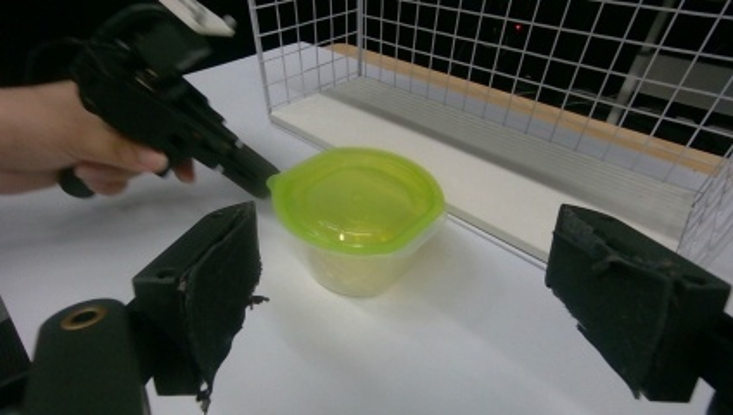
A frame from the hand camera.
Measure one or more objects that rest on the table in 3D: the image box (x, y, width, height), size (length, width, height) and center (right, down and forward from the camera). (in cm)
plastic container with green lid: [268, 147, 176, 149]; [10.2, 9.8, 6.3]; [-0.4, 1.6, 25.7] cm

